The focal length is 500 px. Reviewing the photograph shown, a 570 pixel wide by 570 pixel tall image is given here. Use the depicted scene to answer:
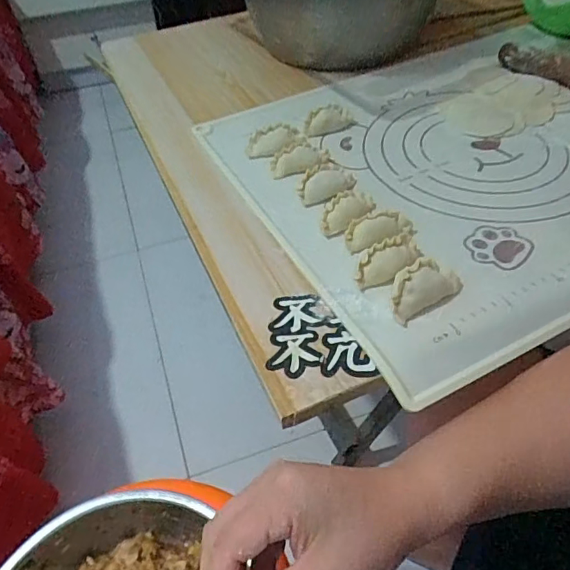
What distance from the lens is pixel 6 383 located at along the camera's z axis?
774 mm

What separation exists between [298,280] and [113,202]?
1.15 meters

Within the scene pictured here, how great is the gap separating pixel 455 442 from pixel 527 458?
0.04 metres

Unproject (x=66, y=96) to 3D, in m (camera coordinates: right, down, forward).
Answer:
(-0.713, -0.616, 1.646)

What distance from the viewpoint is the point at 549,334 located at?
1.155 feet

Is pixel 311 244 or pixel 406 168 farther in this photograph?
pixel 406 168

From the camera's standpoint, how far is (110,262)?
4.101ft

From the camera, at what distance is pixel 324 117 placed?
0.54 meters

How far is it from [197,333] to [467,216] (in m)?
0.68

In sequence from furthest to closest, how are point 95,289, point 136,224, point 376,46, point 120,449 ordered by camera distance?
point 136,224 > point 95,289 > point 120,449 > point 376,46

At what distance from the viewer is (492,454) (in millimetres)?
288

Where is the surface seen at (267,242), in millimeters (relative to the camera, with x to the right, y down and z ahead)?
(-15, -36, 425)

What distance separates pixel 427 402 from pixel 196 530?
258 mm

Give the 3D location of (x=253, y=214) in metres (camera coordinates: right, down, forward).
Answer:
(-0.029, -0.064, 0.454)

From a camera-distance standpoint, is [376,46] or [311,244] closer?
[311,244]

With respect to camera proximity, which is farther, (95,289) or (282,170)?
(95,289)

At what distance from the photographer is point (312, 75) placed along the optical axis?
632 millimetres

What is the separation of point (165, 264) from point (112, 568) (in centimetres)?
79.4

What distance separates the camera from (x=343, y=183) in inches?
18.24

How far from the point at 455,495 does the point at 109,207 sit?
132.2 cm

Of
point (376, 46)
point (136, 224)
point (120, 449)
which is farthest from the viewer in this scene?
point (136, 224)

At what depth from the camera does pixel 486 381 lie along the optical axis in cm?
33.9

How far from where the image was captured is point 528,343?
347mm
